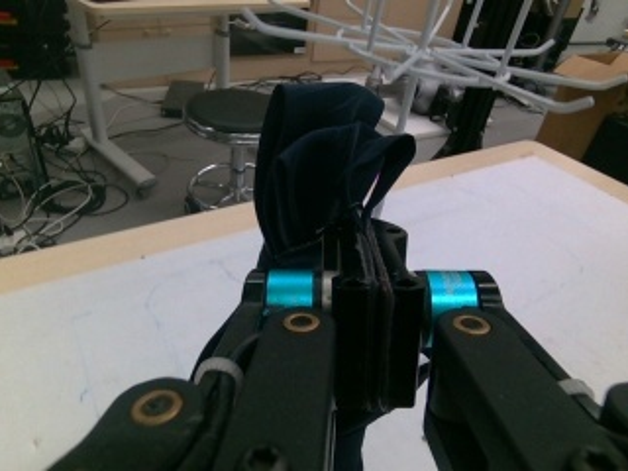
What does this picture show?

A black robotic gripper holds a bunched dark navy cloth over a white-topped table, with a white rack, a round stool and tangled cables in the room behind.

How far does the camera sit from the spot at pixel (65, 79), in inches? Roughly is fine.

93 inches.

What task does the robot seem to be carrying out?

Handling a piece of fabric, perhaps to hang it

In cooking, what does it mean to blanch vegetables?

It means boiling them briefly and then cooling them quickly in ice water.

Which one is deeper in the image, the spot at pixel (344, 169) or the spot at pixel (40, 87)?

The spot at pixel (40, 87).

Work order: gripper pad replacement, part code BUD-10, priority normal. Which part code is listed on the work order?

The part code listed is BUD-10.

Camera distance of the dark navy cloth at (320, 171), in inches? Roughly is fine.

5 inches.

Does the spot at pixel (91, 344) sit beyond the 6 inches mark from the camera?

Yes.

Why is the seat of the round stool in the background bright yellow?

The stool's seat isn't yellow; it is dark.

